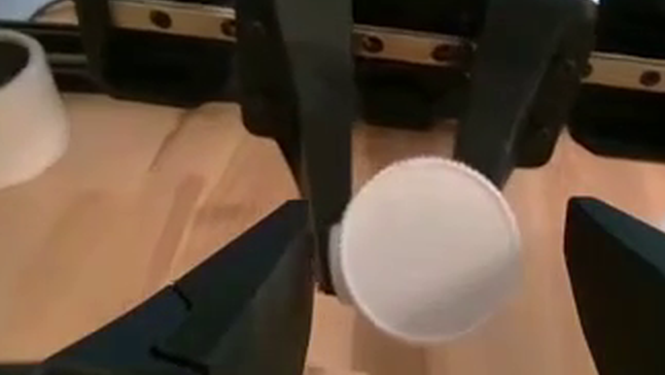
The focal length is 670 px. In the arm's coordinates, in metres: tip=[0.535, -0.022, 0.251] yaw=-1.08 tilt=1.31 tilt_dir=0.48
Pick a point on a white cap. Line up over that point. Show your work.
White cap: at (427, 235)
Spot straight below the gripper: (454, 224)
Gap right in the image: about -0.005 m
Gap up in the image: about -0.005 m
Image right, in the arm's axes = (cos(yaw), sin(yaw)) = (cos(-1.08), sin(-1.08)) = (0.471, -0.882)
Image up, in the arm's axes = (-sin(yaw), cos(yaw)) = (0.882, 0.471)
Move = gap right * image right + gap up * image up = -0.005 * (0.471, -0.882) + (-0.005) * (0.882, 0.471) = (-0.007, 0.002) m
Goal = tip + move = (0.535, -0.022) + (-0.007, 0.002) = (0.528, -0.020) m
Length of the move = sqrt((-0.007)^2 + 0.002^2) = 0.007 m
Lined up before the move (within 0.02 m)? 0.007 < 0.02, so yes
